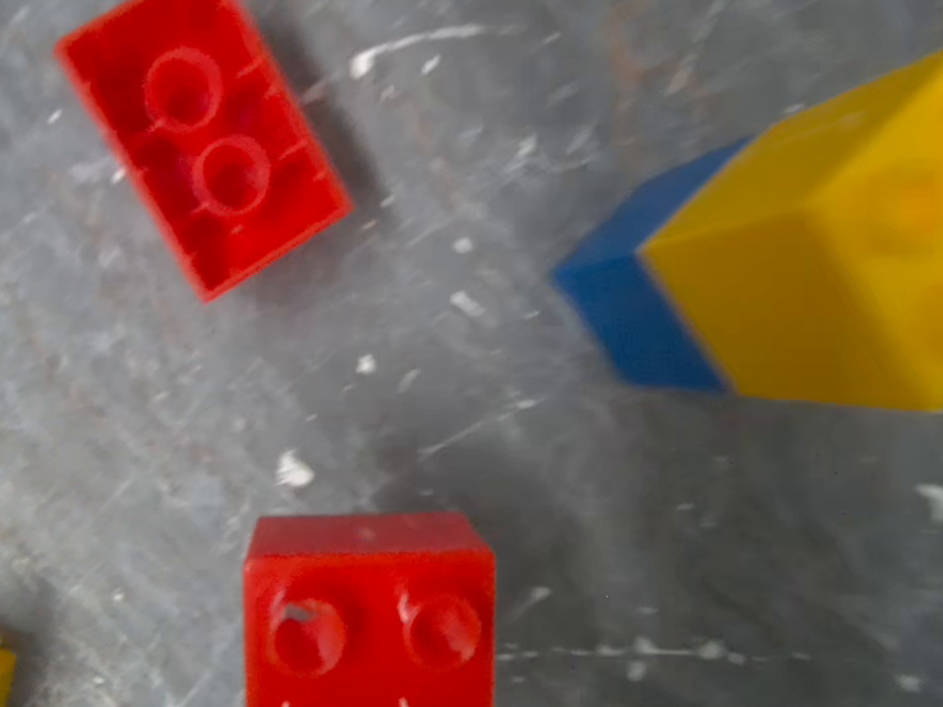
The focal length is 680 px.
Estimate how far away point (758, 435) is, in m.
0.167
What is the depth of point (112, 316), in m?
0.141
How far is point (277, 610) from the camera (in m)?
0.080
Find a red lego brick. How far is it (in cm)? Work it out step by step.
Position in the image: (171, 67)
Opposite edges: (130, 173), (285, 82)
Apparent size = sqrt((285 - 130)^2 + (173 - 82)^2) = 180 px
Actual size ≈ 3.1 cm
Distance from the camera = focal length * actual size / apparent size = 680 * 3.1 / 180 = 11.7 cm
